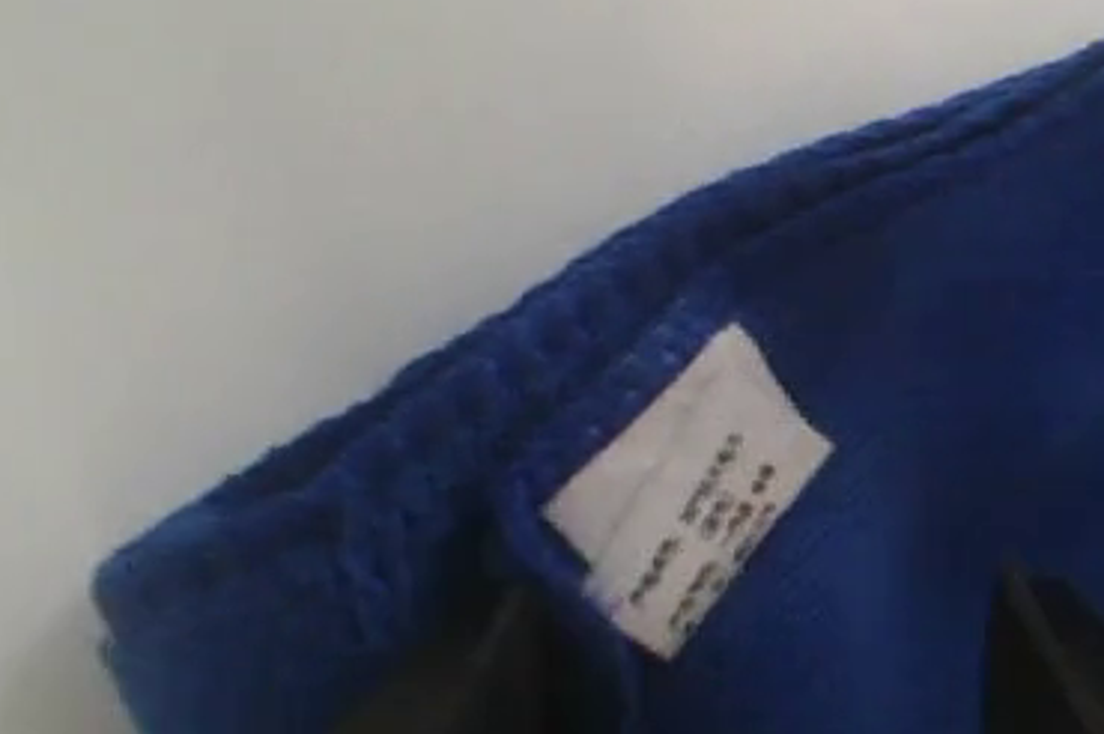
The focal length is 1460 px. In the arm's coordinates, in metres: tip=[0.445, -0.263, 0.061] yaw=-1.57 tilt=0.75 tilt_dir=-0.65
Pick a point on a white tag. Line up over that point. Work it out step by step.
White tag: at (690, 490)
Going straight down, the gripper lands at: (681, 676)
Gap right in the picture ≈ -0.002 m
Gap up in the picture ≈ 0.017 m
Picture right, in the arm's axes = (cos(yaw), sin(yaw)) = (cos(-1.57), sin(-1.57)) = (0.001, -1.000)
Picture up, in the arm's axes = (-sin(yaw), cos(yaw)) = (1.000, 0.001)
Move = gap right · picture right + gap up · picture up = -0.002 · (0.001, -1.000) + 0.017 · (1.000, 0.001) = (0.017, 0.002) m
Goal = tip + move = (0.445, -0.263) + (0.017, 0.002) = (0.462, -0.261) m
Length of the move = √(0.017² + 0.002²) = 0.017 m
Lined up before the move (within 0.02 m)? 0.017 < 0.02, so yes
